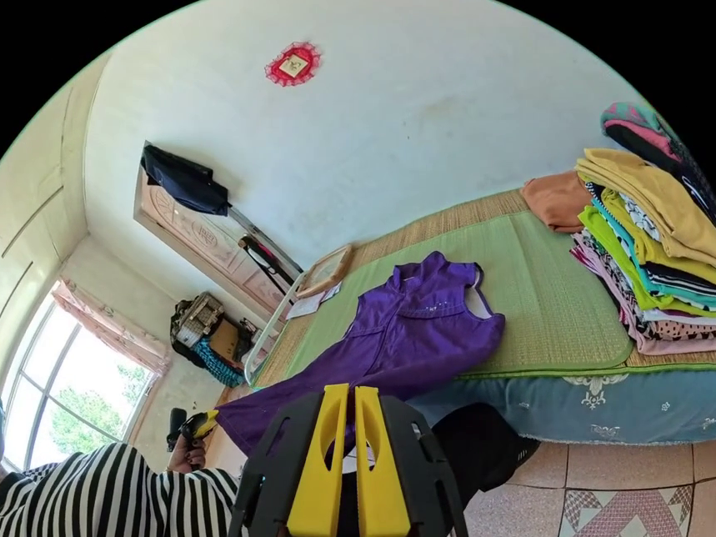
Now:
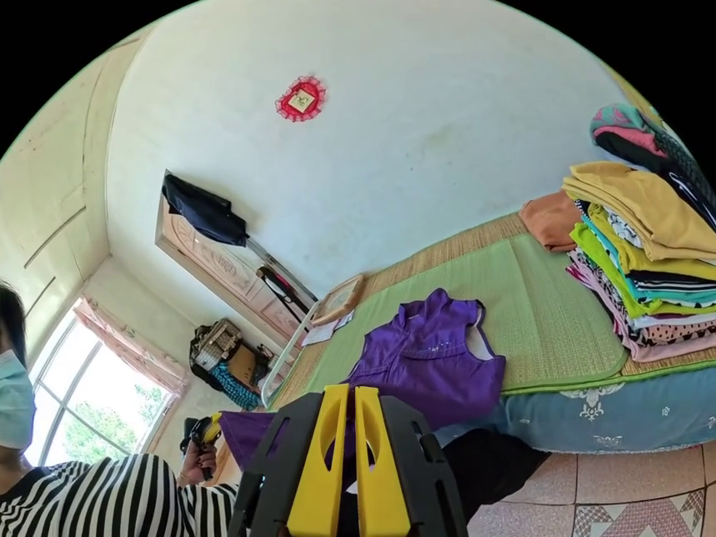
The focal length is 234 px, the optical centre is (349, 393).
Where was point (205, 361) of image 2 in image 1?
[186, 337]
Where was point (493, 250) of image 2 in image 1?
[491, 224]
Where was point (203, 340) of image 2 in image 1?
[184, 316]
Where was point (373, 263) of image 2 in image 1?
[363, 233]
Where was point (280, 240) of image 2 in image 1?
[264, 209]
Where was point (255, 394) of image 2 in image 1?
[238, 371]
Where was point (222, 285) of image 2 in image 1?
[202, 258]
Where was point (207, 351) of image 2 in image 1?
[187, 327]
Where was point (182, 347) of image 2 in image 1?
[163, 323]
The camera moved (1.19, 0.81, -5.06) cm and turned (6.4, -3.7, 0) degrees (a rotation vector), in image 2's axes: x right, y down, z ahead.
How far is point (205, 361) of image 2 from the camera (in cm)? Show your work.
Same point in image 1: (186, 337)
Lens distortion: too large to triangulate
Estimated depth ~ 282.0 cm
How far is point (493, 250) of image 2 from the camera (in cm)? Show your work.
Same point in image 1: (491, 224)
Lens distortion: too large to triangulate
Estimated depth ~ 82.4 cm
